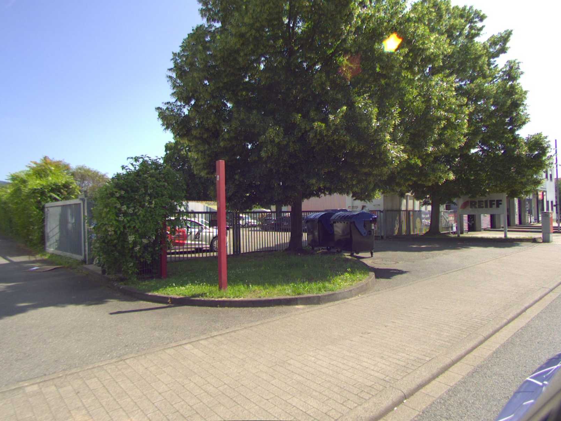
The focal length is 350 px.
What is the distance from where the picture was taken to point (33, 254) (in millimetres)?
11320

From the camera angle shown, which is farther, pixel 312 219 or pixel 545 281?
pixel 312 219

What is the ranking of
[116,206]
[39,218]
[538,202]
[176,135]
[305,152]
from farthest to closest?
[538,202], [39,218], [176,135], [305,152], [116,206]

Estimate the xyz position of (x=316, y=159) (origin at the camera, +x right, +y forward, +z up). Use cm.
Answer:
(81, 796, 111)

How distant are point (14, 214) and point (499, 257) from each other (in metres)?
17.9

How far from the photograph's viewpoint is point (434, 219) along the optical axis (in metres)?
19.3

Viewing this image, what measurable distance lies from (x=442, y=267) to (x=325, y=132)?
460 centimetres

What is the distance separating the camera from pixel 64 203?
9891 millimetres

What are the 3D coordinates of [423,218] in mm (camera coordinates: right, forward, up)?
(8814, 22249, -482)

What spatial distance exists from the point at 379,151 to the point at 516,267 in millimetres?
5150

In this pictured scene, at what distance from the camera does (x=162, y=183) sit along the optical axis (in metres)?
6.50

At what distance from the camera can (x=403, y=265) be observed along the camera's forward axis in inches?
370

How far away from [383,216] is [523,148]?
687cm

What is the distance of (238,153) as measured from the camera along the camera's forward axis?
34.4 ft

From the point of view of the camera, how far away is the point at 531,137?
1663 cm

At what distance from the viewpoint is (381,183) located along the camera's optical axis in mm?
8753

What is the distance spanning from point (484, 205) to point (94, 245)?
18307 millimetres

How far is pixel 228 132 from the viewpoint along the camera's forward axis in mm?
8046

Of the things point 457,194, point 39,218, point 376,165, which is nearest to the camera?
point 376,165

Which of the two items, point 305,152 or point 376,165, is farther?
point 305,152

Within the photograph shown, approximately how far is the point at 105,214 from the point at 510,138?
1779 centimetres

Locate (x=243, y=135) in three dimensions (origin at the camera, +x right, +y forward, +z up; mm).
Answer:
(-904, 8360, 1735)

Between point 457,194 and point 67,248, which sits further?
point 457,194
